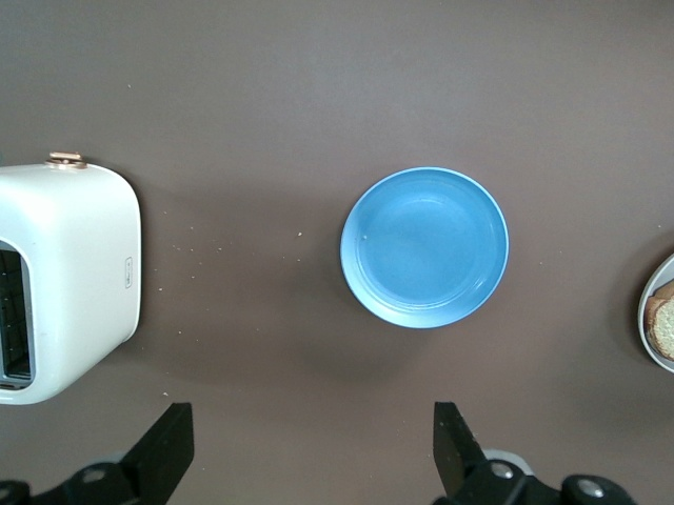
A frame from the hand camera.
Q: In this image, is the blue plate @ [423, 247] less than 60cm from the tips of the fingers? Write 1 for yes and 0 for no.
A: 1
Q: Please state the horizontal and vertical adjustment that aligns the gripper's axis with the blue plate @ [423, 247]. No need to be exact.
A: right: 11cm / up: 4cm
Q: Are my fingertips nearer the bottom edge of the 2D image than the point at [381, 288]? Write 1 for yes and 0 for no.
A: 1
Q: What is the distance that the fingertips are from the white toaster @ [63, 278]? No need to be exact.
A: 32cm
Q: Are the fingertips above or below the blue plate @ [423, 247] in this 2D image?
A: below
